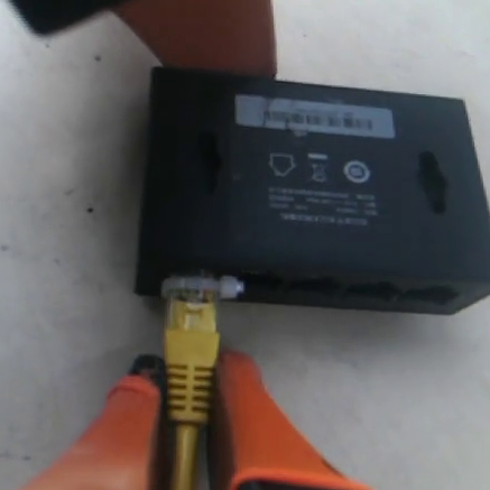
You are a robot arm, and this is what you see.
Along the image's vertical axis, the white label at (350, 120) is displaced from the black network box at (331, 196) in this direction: up.
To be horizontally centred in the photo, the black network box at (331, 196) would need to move left.
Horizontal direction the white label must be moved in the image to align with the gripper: left.
